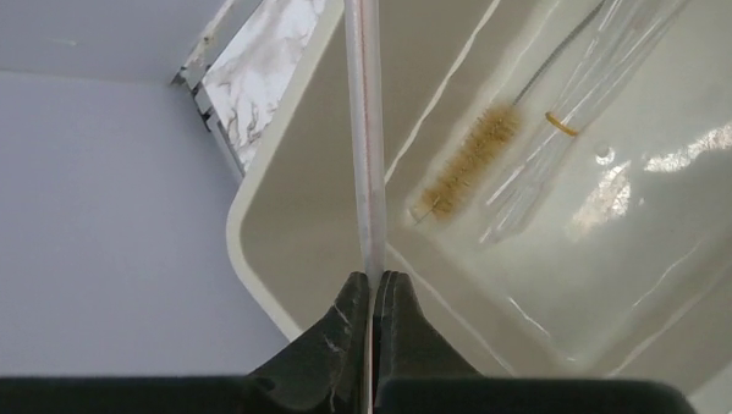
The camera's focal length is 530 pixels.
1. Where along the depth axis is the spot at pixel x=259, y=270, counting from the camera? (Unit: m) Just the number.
0.286
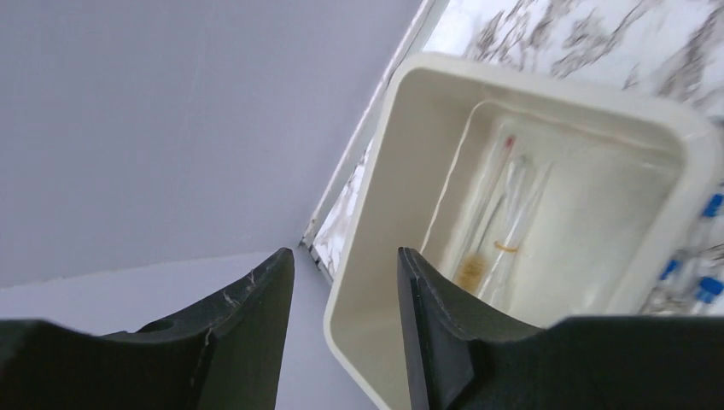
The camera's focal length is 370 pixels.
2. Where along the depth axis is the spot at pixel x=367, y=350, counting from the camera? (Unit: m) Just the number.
0.375
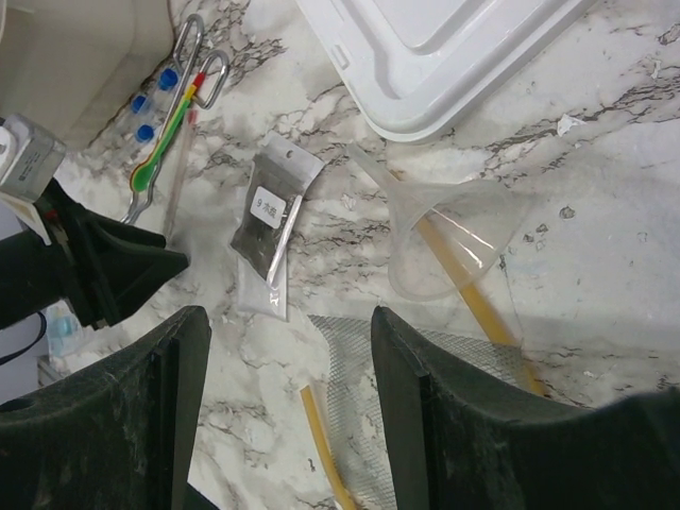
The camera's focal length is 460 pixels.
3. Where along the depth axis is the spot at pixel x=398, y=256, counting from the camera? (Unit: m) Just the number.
0.258
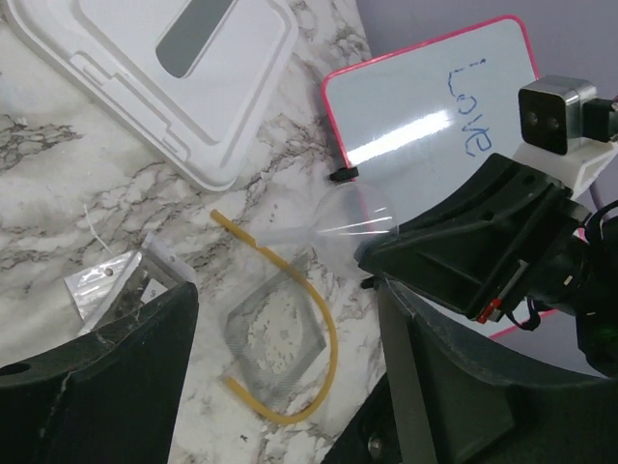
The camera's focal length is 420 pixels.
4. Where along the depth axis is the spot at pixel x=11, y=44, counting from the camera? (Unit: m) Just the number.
0.276
